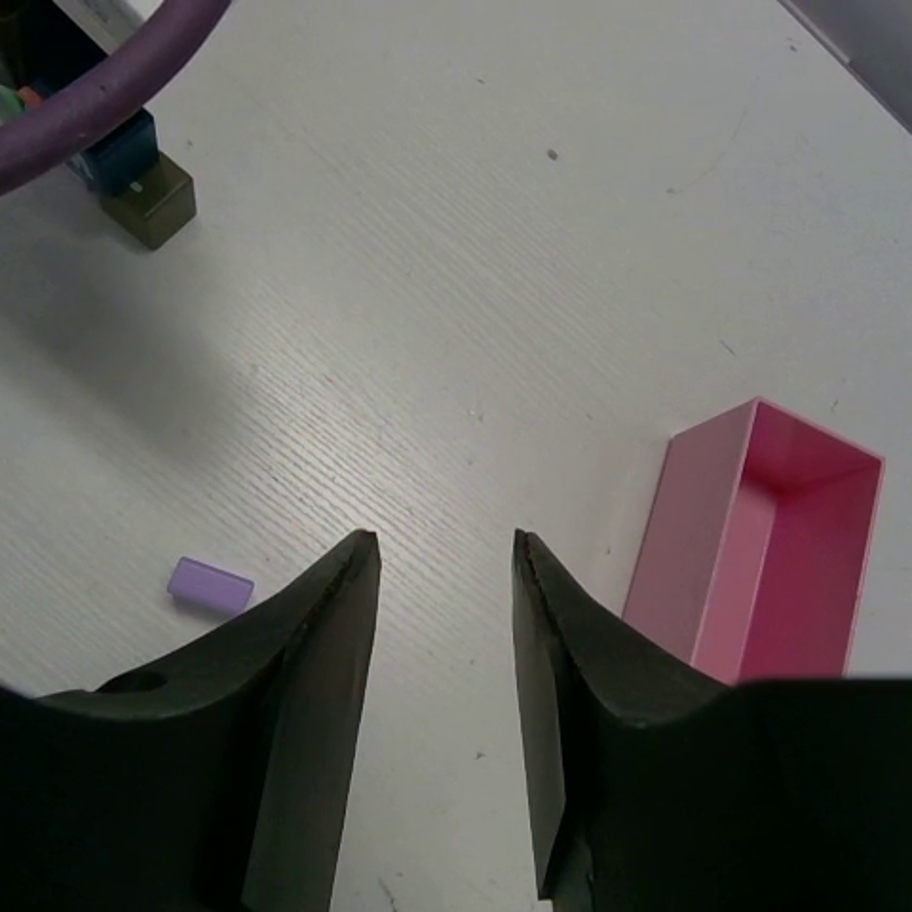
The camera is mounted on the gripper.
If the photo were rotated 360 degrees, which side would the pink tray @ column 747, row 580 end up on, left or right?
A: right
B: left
A
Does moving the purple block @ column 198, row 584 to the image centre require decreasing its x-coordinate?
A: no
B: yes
A
